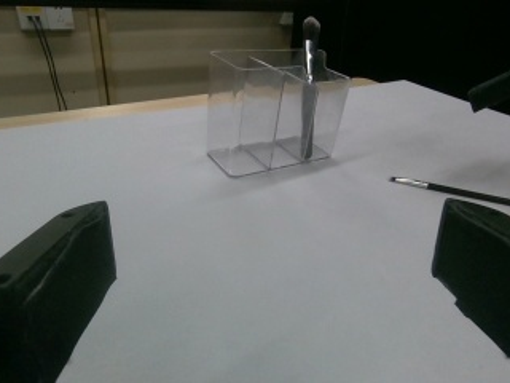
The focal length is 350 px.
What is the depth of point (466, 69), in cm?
102.4
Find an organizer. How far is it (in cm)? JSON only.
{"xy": [271, 120], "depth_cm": 30.7}
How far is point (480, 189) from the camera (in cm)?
34.8
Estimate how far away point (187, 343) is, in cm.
18.2
